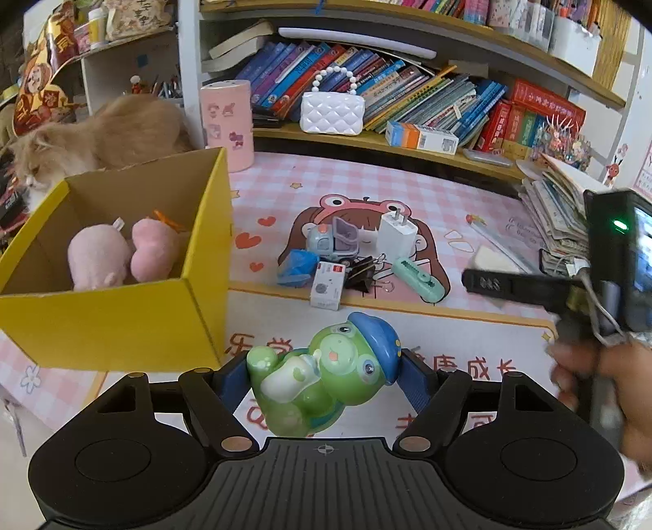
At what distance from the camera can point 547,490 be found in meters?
0.04

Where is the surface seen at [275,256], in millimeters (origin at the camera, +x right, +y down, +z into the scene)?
(-63, -30, 363)

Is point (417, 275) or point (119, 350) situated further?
point (417, 275)

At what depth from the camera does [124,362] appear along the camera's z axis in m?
0.22

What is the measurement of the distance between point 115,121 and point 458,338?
26.00 inches

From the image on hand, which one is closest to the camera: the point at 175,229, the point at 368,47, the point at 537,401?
the point at 537,401

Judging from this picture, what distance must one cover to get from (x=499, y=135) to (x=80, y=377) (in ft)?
2.79

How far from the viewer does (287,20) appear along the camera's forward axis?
0.46m

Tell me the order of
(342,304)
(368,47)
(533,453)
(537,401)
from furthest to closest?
1. (368,47)
2. (342,304)
3. (537,401)
4. (533,453)

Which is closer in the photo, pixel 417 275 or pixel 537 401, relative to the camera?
pixel 537 401

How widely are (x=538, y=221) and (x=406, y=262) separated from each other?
338 mm

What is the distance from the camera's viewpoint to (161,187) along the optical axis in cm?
32.2

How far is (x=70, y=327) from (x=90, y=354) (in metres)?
0.04

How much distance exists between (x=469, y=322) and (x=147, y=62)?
112.4 centimetres

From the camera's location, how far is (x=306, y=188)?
0.48 meters

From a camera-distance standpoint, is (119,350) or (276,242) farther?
(276,242)

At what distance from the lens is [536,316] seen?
12.79 inches

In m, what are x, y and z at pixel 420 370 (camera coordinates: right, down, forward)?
(0.036, 0.035, 0.112)

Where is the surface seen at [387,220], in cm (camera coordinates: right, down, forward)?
(7.0, -7.1, 34.6)

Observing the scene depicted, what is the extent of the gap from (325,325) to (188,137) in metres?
0.53

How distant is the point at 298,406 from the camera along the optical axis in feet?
0.39

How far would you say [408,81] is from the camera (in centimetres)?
51.6

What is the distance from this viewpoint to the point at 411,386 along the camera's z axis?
11.6 cm
